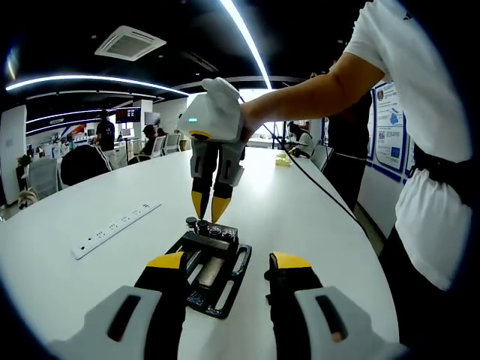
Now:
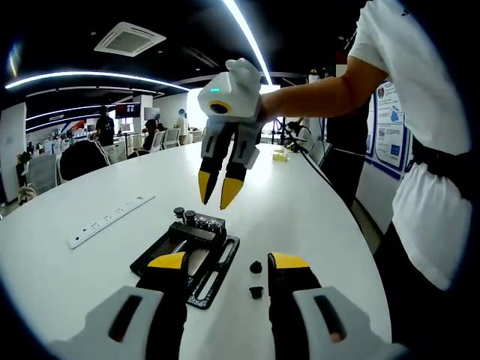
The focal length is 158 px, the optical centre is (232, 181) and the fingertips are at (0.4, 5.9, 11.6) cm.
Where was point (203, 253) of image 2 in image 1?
[218, 263]
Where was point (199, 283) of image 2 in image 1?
[216, 293]
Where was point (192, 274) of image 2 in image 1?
[207, 283]
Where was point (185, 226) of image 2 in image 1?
[198, 236]
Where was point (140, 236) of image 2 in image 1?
[149, 246]
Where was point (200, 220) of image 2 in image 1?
[213, 229]
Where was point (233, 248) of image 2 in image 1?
[246, 256]
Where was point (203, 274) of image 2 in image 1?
[219, 284]
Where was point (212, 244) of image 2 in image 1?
[226, 253]
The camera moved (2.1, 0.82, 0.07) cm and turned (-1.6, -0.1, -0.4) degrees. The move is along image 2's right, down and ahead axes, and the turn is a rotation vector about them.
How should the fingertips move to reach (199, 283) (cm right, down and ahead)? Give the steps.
Same point in image 1: (216, 293)
Lens distortion: too large to triangulate
Depth ~ 17.9 cm
Right of the camera ~ -4.5 cm
Down from the camera ~ 13.9 cm
From the fingertips = (right, down, depth) - fingertips = (-4.5, 13.9, 17.9) - (0.4, 5.9, 11.6) = (-4.9, 8.0, 6.3) cm
Between the fingers? no
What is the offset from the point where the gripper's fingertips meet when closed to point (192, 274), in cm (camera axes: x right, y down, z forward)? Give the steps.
Same point in image 1: (207, 283)
Lens distortion: too large to triangulate
Depth ~ 17.5 cm
Right of the camera ~ -5.2 cm
Down from the camera ~ 12.0 cm
From the fingertips = (right, down, depth) - fingertips = (-5.2, 12.0, 17.5) - (0.4, 5.9, 11.6) = (-5.6, 6.1, 5.9) cm
Between the fingers? no
